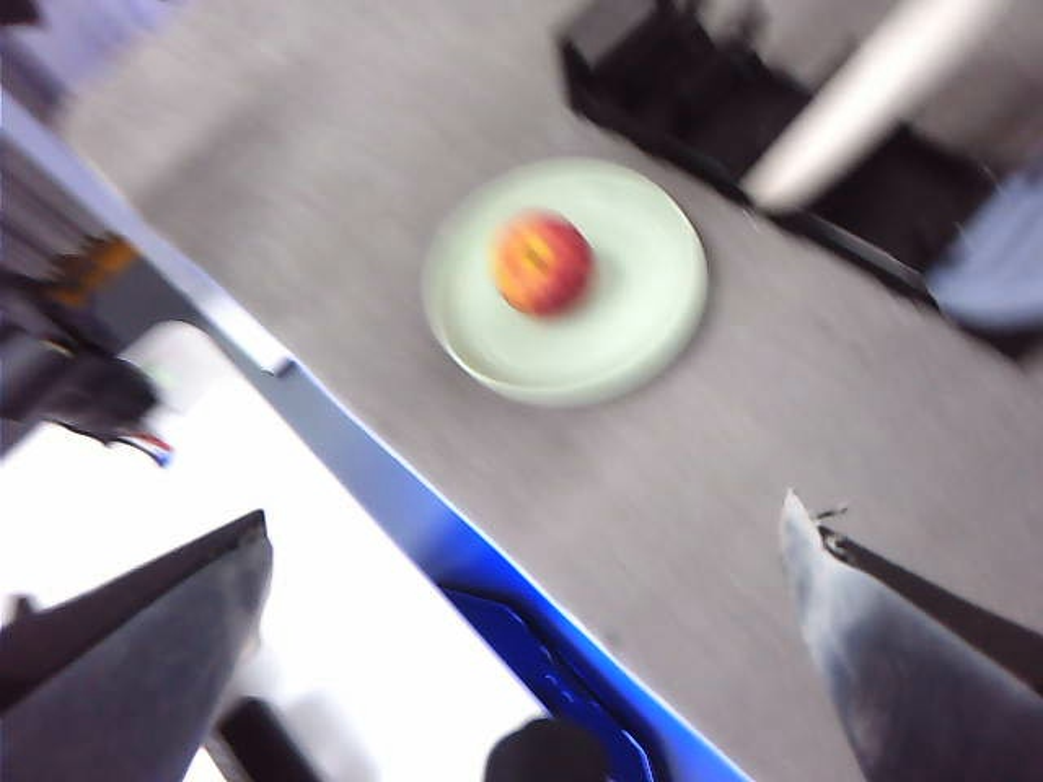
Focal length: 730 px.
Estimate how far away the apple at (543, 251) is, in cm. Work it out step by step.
Real size ≈ 7.2 cm
Opposite edges: (533, 317), (550, 214)
Apparent size = sqrt((550 - 533)^2 + (317 - 214)^2) = 104 px
Distance from the camera = focal length * real size / apparent size = 730 * 7.2 / 104 = 50.5 cm
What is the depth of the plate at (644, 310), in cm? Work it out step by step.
Real size ≈ 20.2 cm
Opposite edges: (447, 353), (684, 215)
Apparent size = sqrt((684 - 447)^2 + (353 - 215)^2) = 274 px
Distance from the camera = focal length * real size / apparent size = 730 * 20.2 / 274 = 53.8 cm
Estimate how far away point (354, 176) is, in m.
0.645
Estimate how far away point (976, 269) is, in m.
0.477
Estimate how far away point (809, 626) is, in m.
0.122
